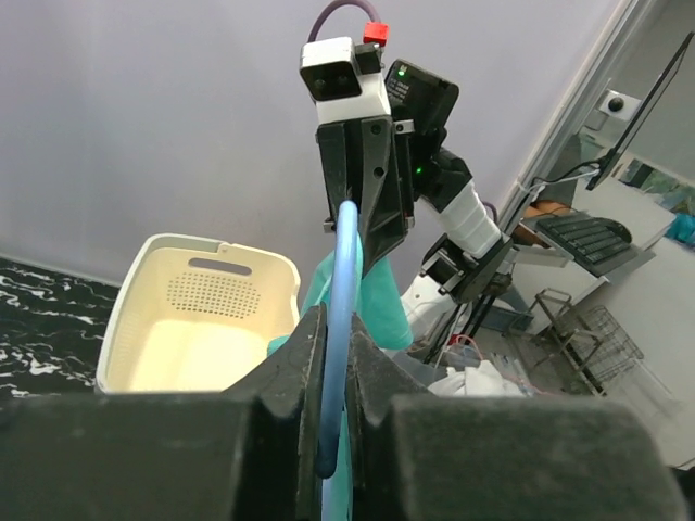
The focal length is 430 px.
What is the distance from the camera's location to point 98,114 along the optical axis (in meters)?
0.746

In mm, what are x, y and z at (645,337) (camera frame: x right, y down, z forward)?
(1668, 403, 2292)

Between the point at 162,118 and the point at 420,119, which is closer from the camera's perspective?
the point at 420,119

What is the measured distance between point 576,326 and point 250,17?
8.416ft

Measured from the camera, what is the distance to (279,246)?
0.887 metres

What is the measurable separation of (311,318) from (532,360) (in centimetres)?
279.1

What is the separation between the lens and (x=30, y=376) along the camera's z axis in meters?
0.646

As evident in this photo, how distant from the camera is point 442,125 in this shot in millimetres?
426

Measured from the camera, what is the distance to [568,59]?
713 mm

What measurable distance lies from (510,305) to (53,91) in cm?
268.5

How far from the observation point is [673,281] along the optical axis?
2237 millimetres

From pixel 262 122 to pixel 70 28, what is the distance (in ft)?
1.095

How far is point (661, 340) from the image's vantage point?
2.203 m

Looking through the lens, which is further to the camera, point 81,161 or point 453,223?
point 81,161

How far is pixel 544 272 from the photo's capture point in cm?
283.3

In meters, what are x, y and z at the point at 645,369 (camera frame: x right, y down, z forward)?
(1.634, 0.569, 2.245)

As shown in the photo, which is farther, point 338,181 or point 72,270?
point 72,270

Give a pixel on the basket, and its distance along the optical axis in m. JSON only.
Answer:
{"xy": [201, 327], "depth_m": 0.835}
